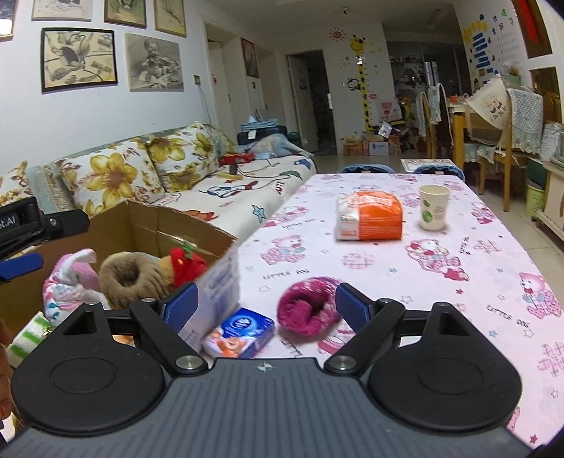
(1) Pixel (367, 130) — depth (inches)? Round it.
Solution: 146 in.
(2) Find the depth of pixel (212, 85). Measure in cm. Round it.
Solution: 213 cm.
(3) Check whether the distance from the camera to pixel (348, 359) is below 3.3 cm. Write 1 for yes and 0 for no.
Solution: 0
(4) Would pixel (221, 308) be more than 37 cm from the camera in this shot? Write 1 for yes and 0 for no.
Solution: 0
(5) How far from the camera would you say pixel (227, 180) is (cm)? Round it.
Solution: 147 cm.
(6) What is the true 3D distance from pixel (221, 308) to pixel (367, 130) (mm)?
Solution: 4091 mm.
